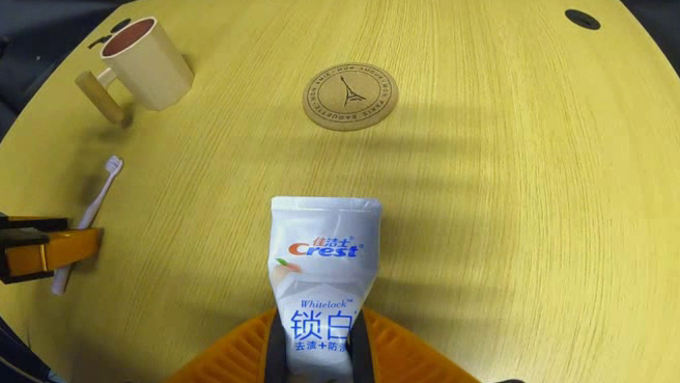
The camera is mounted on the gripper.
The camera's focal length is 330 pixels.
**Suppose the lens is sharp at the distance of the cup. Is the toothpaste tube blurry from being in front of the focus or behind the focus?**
in front of the focus

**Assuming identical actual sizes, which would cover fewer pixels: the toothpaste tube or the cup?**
the cup

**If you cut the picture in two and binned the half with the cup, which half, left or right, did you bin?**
left

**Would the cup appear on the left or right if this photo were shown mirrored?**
right

